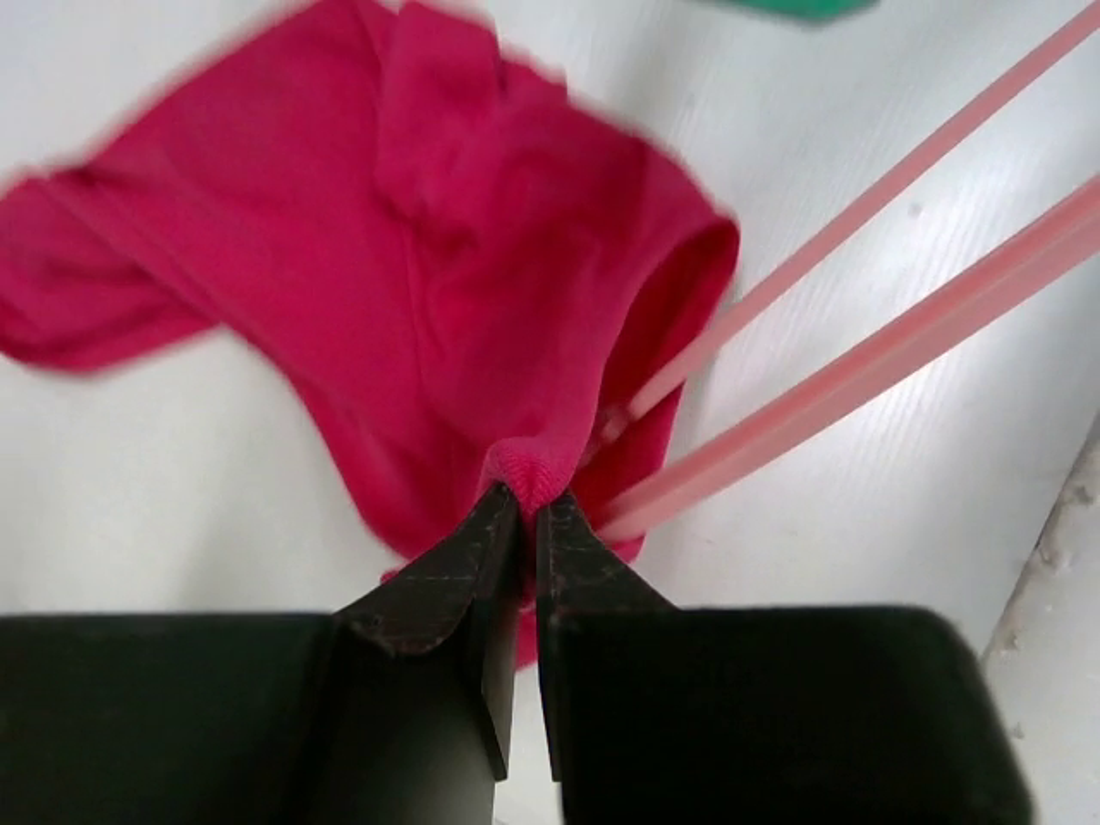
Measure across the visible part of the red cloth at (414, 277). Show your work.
Real size ≈ 33.9 cm
Opposite edges: (125, 131), (672, 408)
Size in pixels = sqrt((672 - 125)^2 + (408 - 131)^2) = 613 px
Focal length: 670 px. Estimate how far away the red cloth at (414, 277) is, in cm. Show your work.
Depth = focal length * real size / size in pixels = 670 * 33.9 / 613 = 37.1 cm
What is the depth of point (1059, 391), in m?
0.32
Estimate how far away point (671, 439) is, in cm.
34.8
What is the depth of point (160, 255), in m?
0.36
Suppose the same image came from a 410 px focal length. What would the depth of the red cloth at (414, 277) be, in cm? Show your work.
Depth = focal length * real size / size in pixels = 410 * 33.9 / 613 = 22.7 cm
